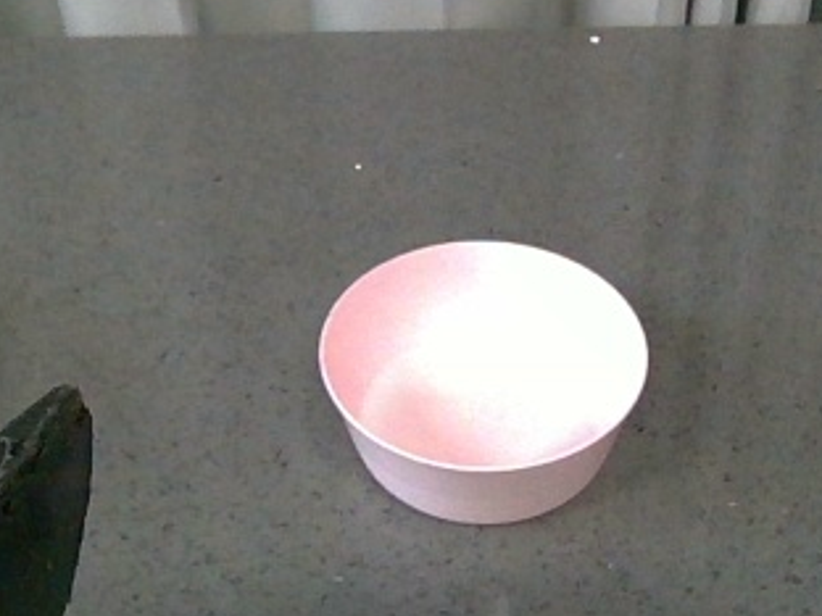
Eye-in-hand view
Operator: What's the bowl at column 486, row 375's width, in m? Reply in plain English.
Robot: A grasp on the bowl at column 486, row 375 requires a jaw opening of about 0.118 m.
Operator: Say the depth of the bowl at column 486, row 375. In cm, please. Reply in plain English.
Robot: Measured from the camera, the bowl at column 486, row 375 is 43.1 cm away.
